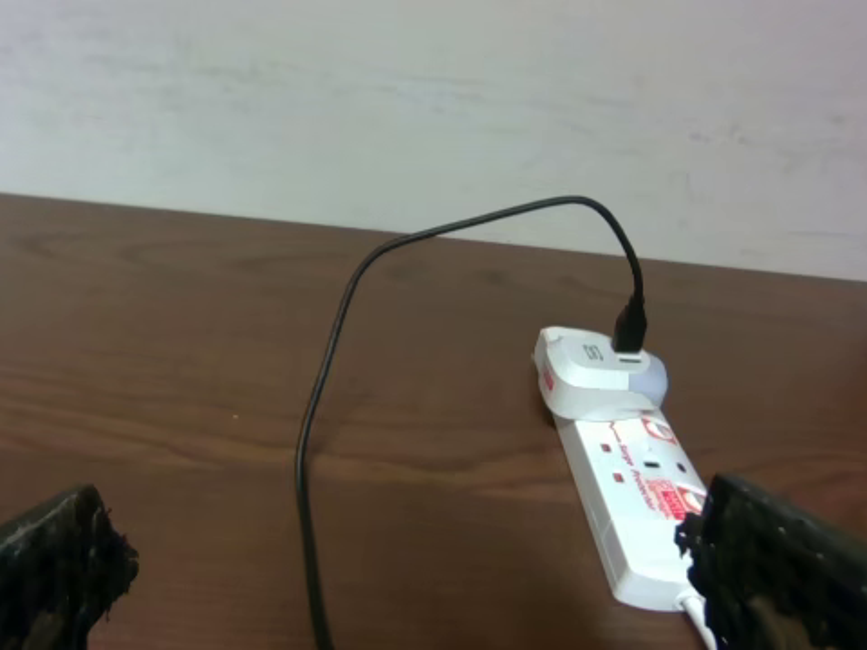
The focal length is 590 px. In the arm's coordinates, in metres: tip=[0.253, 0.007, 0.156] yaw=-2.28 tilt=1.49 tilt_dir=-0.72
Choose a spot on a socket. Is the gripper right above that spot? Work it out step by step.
Socket: at (634, 488)
Where the gripper would land: below the picture
Offset right in the picture ≈ 0.134 m
Offset up in the picture ≈ 0.154 m
Picture right, in the arm's axes = (cos(yaw), sin(yaw)) = (cos(-2.28), sin(-2.28)) = (-0.651, -0.759)
Picture up, in the arm's axes = (-sin(yaw), cos(yaw)) = (0.759, -0.651)
Move = offset right * picture right + offset up * picture up = 0.134 * (-0.651, -0.759) + 0.154 * (0.759, -0.651) = (0.030, -0.202) m
Goal = tip + move = (0.253, 0.007) + (0.030, -0.202) = (0.283, -0.195) m
Distance to move = sqrt(0.030^2 + (-0.202)^2) = 0.204 m
Lined up (within 0.02 m)? 0.204 >= 0.02, so no
